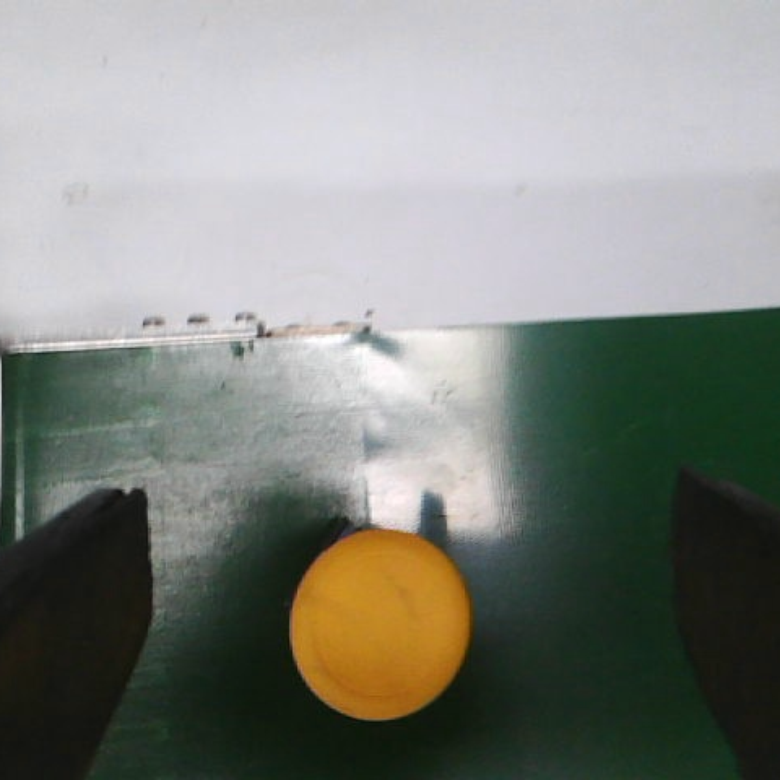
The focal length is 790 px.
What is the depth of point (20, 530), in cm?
23.0
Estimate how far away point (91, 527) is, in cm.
8.8
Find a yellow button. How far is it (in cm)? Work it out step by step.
Location: (381, 621)
Edge pixels: (290, 624), (470, 624)
Size in pixels = 470 − 290 = 180 px
Physical size ≈ 3.6 cm
Depth = focal length × physical size ÷ size in pixels = 790 × 3.6 ÷ 180 = 15.8 cm
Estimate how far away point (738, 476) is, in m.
0.255
